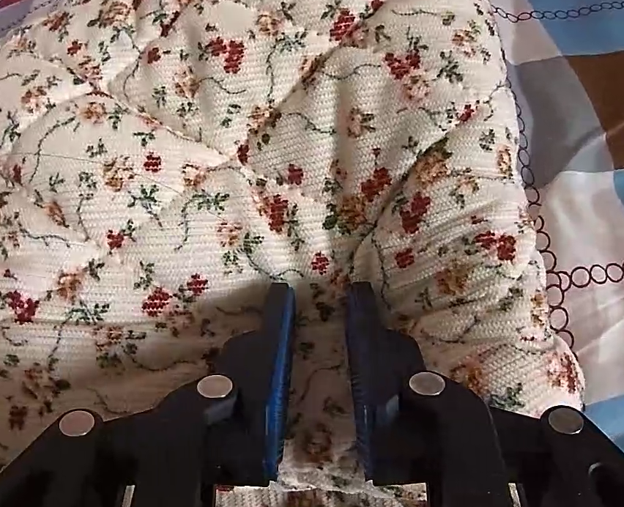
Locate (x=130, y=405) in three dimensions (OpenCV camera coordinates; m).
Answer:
(-0.049, 0.043, 0.112)

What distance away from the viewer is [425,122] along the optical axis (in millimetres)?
119

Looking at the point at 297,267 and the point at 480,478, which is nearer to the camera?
the point at 480,478

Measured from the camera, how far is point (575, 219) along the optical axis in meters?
0.142

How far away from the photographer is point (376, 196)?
0.122 m

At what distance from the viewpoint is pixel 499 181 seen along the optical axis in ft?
0.369

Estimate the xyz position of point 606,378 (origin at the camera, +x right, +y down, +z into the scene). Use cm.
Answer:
(9.1, 4.3, 11.6)

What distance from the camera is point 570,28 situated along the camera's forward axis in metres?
0.186

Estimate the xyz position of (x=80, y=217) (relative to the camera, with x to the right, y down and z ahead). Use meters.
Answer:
(-0.068, -0.009, 0.121)

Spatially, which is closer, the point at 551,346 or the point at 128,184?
the point at 551,346

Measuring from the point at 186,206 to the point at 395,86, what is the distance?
0.230 ft

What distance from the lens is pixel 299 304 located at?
12.6 centimetres

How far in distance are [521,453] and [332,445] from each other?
0.046 metres

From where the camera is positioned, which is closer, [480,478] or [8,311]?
[480,478]

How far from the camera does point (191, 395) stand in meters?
0.079

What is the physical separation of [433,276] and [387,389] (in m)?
0.038

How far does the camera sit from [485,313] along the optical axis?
10.2 cm

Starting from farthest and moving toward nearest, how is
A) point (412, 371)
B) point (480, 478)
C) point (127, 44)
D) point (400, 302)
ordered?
point (127, 44), point (400, 302), point (412, 371), point (480, 478)

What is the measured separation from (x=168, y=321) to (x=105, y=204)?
0.038m

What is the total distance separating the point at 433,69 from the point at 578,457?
10.9 cm

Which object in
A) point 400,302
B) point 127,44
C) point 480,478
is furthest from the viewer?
point 127,44

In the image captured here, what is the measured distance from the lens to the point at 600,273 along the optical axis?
0.132m

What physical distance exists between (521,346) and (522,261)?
22 millimetres
